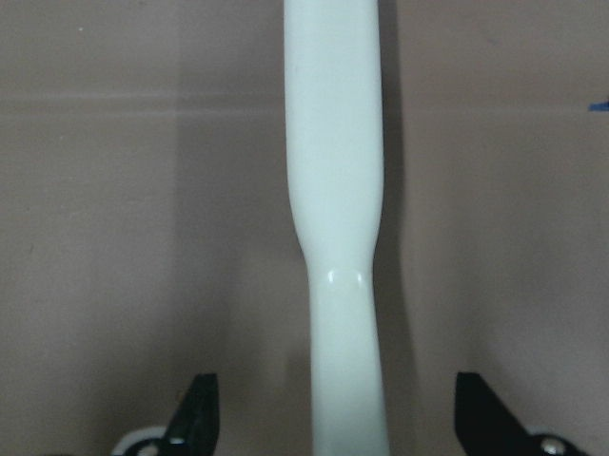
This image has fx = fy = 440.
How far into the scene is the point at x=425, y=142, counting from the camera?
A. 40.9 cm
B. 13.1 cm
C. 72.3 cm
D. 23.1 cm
D. 23.1 cm

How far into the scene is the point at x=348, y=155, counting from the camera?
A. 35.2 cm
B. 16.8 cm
B. 16.8 cm

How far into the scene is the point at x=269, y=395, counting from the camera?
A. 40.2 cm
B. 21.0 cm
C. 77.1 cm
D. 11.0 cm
B. 21.0 cm

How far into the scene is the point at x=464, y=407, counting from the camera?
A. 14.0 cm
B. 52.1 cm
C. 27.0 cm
A. 14.0 cm

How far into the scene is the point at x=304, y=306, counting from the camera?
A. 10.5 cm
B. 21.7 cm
B. 21.7 cm

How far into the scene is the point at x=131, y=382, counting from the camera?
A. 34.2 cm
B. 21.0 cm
B. 21.0 cm

